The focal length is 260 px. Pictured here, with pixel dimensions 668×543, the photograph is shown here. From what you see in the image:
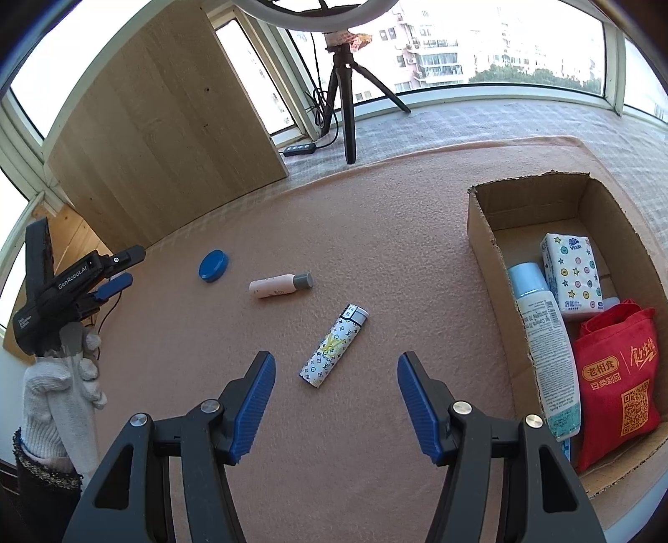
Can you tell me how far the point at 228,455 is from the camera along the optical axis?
0.197 feet

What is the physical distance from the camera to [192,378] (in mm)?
274

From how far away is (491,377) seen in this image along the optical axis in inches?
6.84

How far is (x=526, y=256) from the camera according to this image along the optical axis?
0.202 metres

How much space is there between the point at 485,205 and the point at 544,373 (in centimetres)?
15.6

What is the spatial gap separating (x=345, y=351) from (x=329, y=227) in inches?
6.11

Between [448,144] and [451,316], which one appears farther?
[448,144]

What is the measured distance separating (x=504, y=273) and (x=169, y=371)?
1.300 ft

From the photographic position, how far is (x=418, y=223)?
0.268m

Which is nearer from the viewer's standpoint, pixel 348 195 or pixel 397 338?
pixel 397 338

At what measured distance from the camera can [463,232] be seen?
244 millimetres

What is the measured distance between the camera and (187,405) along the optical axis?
0.845ft

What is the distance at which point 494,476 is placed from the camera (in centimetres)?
13.3

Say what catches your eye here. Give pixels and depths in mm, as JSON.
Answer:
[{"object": "patterned lighter", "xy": [334, 346], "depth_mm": 225}, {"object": "cardboard box", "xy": [480, 226], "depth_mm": 180}, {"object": "pink bottle", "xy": [281, 285], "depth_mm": 271}]

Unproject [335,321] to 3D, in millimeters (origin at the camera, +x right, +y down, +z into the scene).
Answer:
(0, 31, 247)

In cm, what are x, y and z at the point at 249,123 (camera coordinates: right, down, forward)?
(-13.7, -26.2, 32.8)

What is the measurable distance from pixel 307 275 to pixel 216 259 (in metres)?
0.167

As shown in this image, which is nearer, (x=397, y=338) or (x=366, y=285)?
(x=397, y=338)
